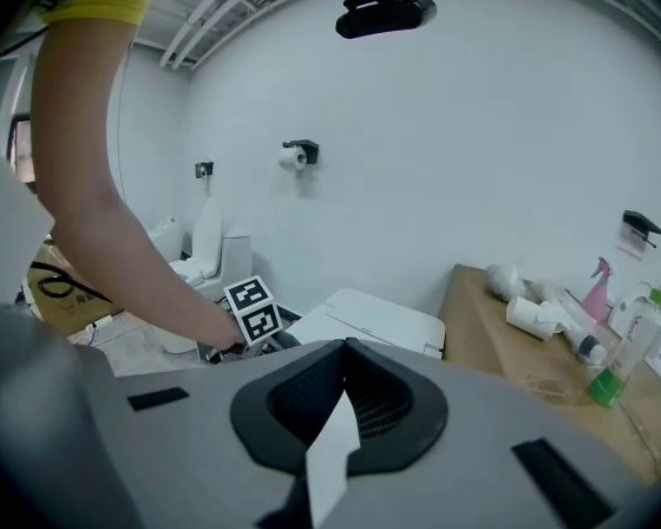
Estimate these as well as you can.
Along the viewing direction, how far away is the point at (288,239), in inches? 40.2 inches
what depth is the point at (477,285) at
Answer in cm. 44.2 centimeters
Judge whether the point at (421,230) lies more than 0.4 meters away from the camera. yes
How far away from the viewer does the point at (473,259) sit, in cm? 57.7 centimeters
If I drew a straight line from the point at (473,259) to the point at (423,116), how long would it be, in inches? 24.0 inches
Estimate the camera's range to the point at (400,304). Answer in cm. 78.3 centimeters
